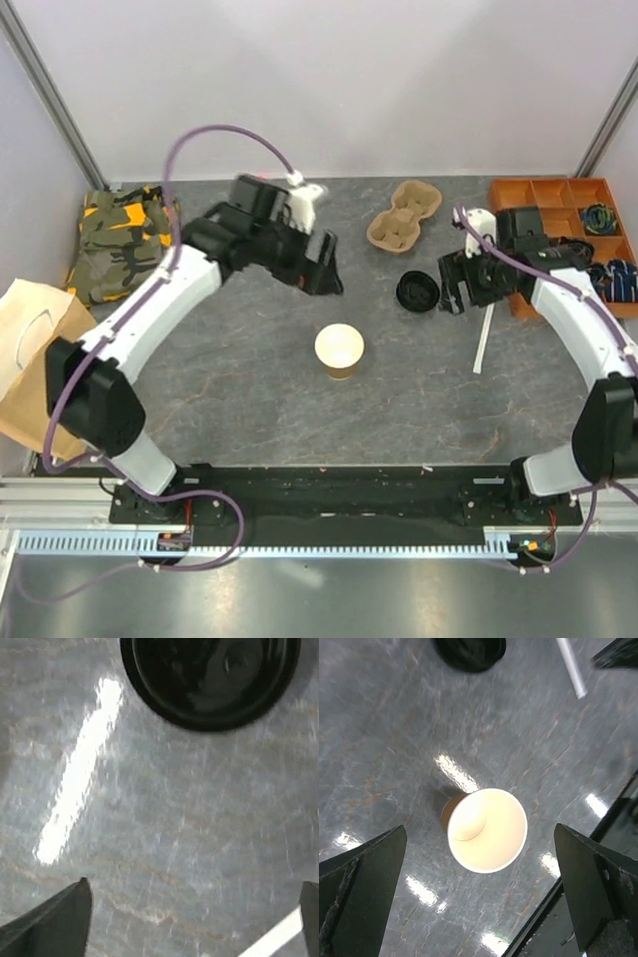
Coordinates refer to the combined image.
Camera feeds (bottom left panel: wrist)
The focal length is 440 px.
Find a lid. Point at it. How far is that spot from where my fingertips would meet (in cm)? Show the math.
Where the fingertips would meet: at (195, 893), depth ≈ 14.9 cm
Lid: at (211, 641), depth ≈ 23.2 cm
Forward = object depth - fingertip depth = 23.2 - 14.9 = 8.3 cm
Right of the fingertips ≈ 0.7 cm
Down from the fingertips ≈ -12.2 cm
Distance = sqrt(forward^2 + right^2 + down^2) = sqrt(8.3^2 + 0.7^2 + (-12.2)^2) = 14.8 cm
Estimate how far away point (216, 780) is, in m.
0.268
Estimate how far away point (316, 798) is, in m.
0.262
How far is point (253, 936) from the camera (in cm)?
28.7
